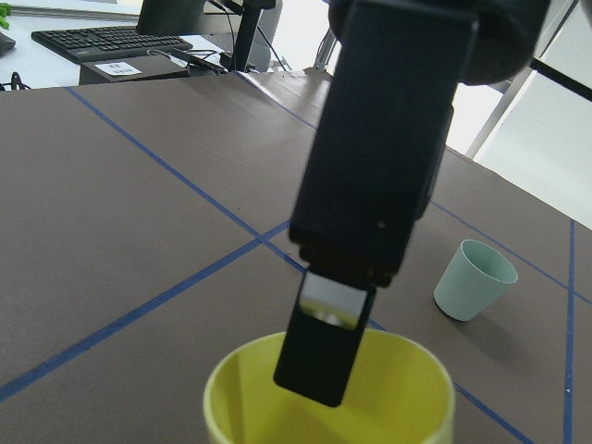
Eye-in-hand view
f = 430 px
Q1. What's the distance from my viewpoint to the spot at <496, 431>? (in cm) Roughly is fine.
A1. about 43 centimeters

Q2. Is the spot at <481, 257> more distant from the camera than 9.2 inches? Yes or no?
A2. yes

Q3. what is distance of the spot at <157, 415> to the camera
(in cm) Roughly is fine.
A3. about 32 centimeters

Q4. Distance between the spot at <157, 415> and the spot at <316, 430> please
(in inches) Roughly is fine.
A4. about 8 inches

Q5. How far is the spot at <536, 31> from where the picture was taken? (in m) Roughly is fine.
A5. about 0.13 meters

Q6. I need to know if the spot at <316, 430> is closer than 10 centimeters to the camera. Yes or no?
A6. no

